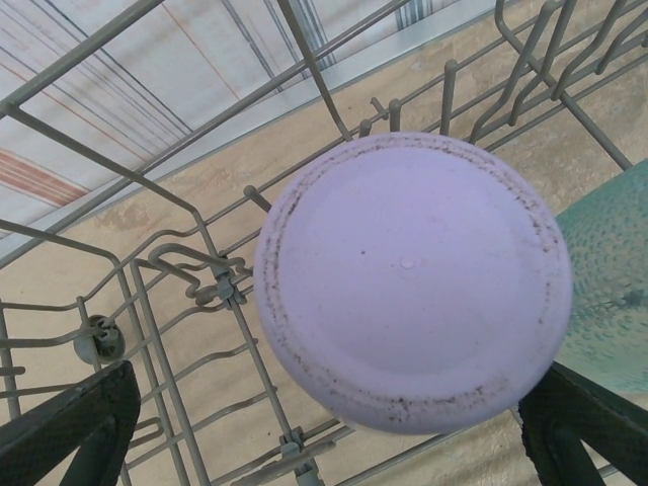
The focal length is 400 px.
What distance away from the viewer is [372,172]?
0.092 m

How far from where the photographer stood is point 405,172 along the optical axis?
0.295ft

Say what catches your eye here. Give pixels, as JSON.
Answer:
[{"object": "teal cup", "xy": [608, 274]}]

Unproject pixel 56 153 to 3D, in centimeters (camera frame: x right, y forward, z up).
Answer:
(-21.9, 32.5, 7.2)

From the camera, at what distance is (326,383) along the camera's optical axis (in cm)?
7.7

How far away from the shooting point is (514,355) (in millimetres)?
73

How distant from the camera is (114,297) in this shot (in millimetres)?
313

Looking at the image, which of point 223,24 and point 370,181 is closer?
point 370,181

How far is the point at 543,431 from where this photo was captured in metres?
0.083

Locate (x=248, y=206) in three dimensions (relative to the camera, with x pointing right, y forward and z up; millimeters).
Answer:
(-54, 298, 26)

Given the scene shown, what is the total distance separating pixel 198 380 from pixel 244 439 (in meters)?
0.051

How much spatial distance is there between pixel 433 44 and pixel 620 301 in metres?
0.242

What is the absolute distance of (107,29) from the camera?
139 mm

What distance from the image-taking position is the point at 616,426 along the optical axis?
0.212 ft

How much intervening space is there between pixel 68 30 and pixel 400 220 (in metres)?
0.268

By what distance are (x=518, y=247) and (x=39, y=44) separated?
0.980ft

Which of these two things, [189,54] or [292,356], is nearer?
[292,356]

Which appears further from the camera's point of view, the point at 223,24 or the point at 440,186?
the point at 223,24
